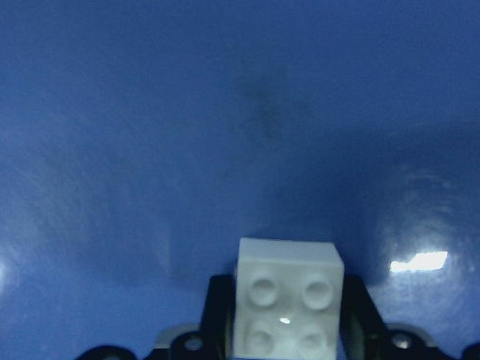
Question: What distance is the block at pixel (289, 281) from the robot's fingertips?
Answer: About 2.1 cm straight-line.

